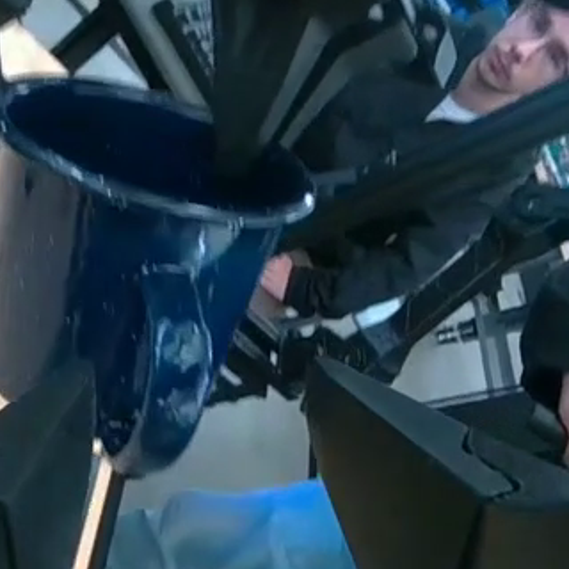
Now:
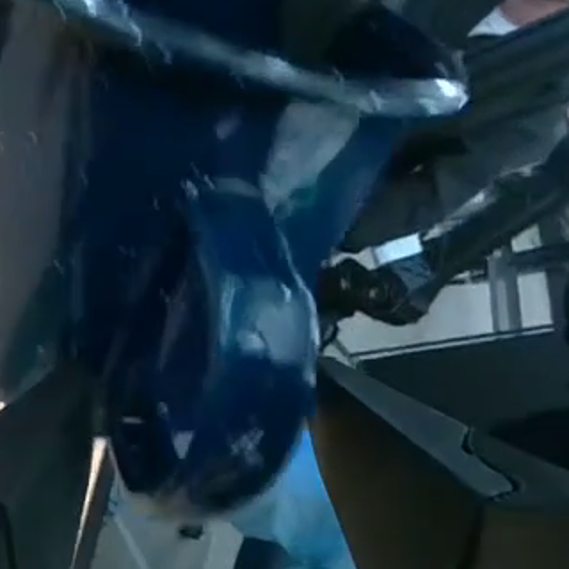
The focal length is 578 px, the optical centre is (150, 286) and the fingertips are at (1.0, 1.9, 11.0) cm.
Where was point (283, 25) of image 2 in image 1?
[212, 161]
